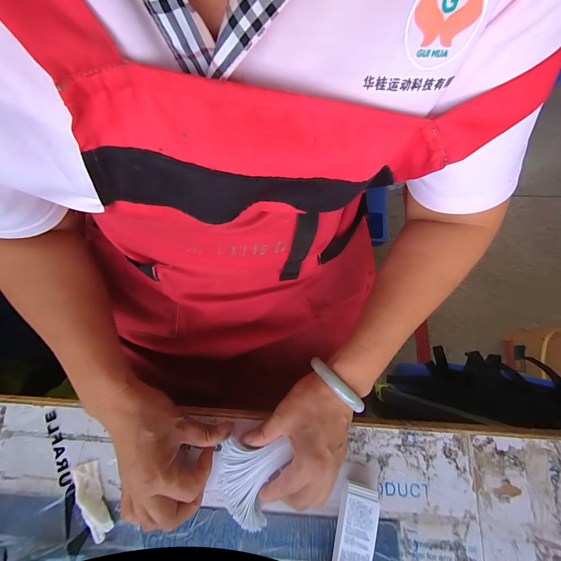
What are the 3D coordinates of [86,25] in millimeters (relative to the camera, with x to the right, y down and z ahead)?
(-89, -116, 119)

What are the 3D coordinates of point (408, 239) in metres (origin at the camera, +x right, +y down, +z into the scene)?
(0.143, -0.046, 0.291)

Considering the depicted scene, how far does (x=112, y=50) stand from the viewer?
0.418 feet

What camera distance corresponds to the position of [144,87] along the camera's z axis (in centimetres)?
14.0

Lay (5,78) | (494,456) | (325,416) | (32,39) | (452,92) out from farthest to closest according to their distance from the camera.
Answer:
1. (494,456)
2. (325,416)
3. (452,92)
4. (5,78)
5. (32,39)

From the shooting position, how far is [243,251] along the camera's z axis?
27.5 centimetres

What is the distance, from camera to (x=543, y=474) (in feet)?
0.924

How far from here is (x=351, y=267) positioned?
383mm

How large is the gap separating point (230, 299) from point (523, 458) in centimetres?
37.6

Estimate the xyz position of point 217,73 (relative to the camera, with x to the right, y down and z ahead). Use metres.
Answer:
(-0.036, -0.118, 0.148)

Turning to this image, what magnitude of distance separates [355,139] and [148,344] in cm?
34.8

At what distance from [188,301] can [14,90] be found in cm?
22.6

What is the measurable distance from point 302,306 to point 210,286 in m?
0.126

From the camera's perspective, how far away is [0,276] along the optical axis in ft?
0.847

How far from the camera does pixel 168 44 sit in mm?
144

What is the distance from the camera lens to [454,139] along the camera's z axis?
0.179 metres

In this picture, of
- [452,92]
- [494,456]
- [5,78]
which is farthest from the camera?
[494,456]

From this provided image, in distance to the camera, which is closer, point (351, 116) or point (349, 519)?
point (351, 116)

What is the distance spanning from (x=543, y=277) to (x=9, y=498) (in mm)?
1679

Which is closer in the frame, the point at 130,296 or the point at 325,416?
the point at 325,416

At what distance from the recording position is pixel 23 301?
0.853 feet

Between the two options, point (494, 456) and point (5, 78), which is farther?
point (494, 456)

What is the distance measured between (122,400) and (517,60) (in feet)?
1.297
